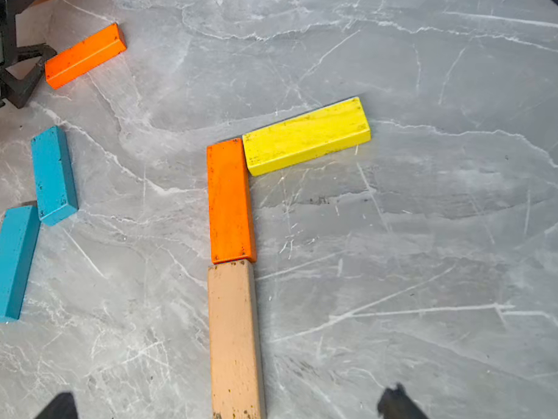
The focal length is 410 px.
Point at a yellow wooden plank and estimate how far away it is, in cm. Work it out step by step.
Location: (298, 139)
Opposite edges: (246, 157), (365, 117)
Apparent size = √((365 − 246)² + (157 − 117)²) = 126 px
Physical size ≈ 8.9 cm
Depth = focal length × physical size ÷ apparent size = 410 × 8.9 ÷ 126 = 29.0 cm
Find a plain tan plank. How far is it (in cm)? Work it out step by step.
Location: (237, 368)
Opposite edges: (209, 344), (257, 341)
Apparent size = √((257 − 209)² + (344 − 341)²) = 48 px
Physical size ≈ 3.1 cm
Depth = focal length × physical size ÷ apparent size = 410 × 3.1 ÷ 48 = 26.5 cm
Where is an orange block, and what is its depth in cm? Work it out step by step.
Location: (103, 46)
Opposite edges: (46, 78), (121, 35)
Apparent size = √((121 − 46)² + (78 − 35)²) = 86 px
Physical size ≈ 9.1 cm
Depth = focal length × physical size ÷ apparent size = 410 × 9.1 ÷ 86 = 43.4 cm
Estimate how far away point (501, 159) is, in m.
0.262
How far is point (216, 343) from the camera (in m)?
0.258
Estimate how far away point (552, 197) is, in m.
0.243
